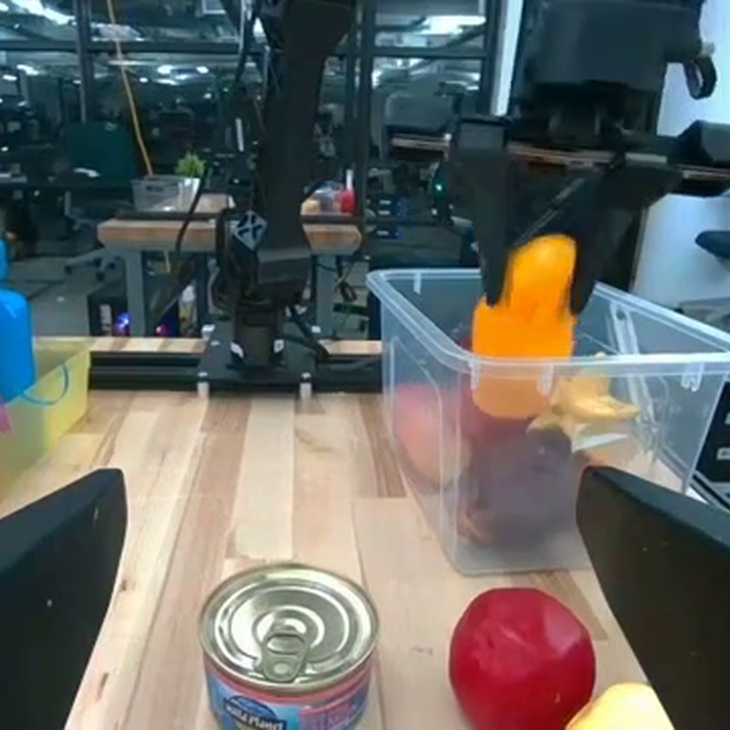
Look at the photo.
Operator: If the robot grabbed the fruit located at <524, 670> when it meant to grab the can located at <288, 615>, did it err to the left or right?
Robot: right
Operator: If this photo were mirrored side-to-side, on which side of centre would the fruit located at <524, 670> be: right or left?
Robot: left
